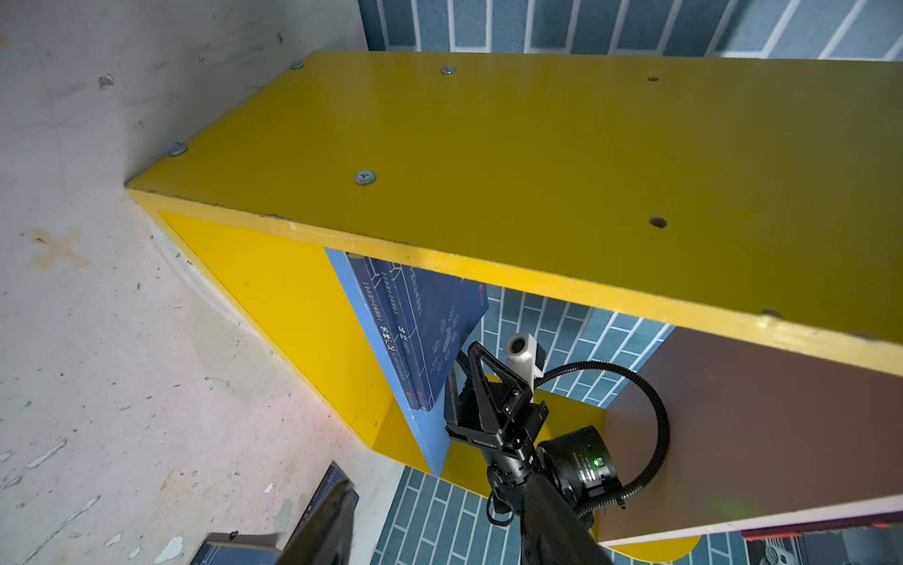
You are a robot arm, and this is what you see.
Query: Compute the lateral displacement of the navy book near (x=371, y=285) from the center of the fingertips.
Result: Left: 0.036 m
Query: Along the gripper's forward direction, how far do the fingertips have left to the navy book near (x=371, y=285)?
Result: 0.086 m
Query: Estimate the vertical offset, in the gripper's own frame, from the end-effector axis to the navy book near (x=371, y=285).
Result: Up: 0.022 m
